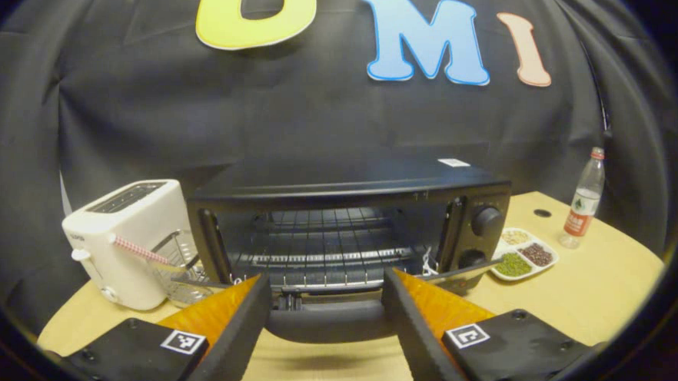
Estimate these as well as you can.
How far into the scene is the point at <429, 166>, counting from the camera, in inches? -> 11.4 in.
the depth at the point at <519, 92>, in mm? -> 544 mm.
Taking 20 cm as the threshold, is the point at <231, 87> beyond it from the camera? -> Yes.
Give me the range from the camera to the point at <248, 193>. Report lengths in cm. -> 21.7 cm.
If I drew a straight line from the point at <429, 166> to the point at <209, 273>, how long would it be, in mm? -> 309 mm.
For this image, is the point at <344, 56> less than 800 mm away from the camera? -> Yes.
